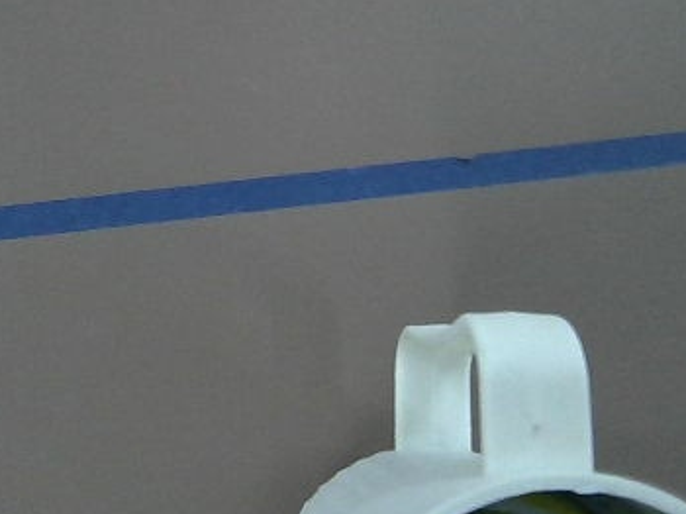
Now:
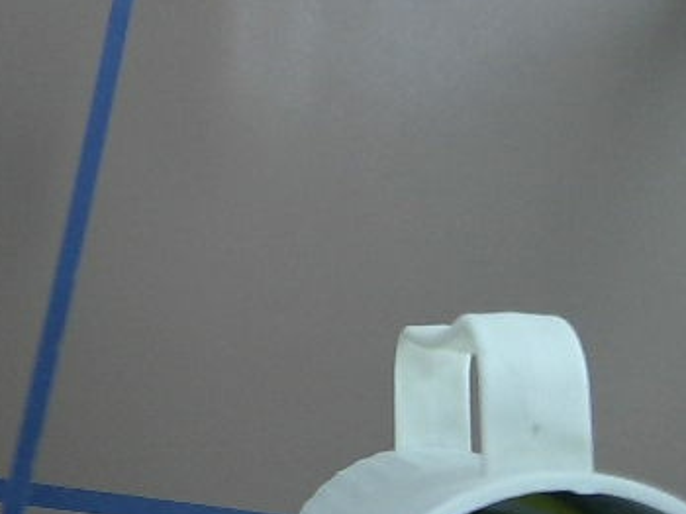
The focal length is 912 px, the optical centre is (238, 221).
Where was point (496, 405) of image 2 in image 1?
moved
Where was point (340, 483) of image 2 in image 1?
moved
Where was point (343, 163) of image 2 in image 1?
out of view
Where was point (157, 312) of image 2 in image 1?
out of view
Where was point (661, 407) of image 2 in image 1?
out of view
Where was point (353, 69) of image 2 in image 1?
out of view
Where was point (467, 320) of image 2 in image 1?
moved
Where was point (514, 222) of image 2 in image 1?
out of view
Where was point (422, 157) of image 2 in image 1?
out of view
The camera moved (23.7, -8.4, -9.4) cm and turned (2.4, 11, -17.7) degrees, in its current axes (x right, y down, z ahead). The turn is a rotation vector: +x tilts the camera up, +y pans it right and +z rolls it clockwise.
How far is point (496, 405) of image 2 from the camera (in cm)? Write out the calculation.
Same point in image 1: it moved, so can't triangulate
Estimated depth ≈ 18.0 cm
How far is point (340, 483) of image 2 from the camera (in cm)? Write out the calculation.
Same point in image 1: it moved, so can't triangulate
Estimated depth ≈ 21.5 cm
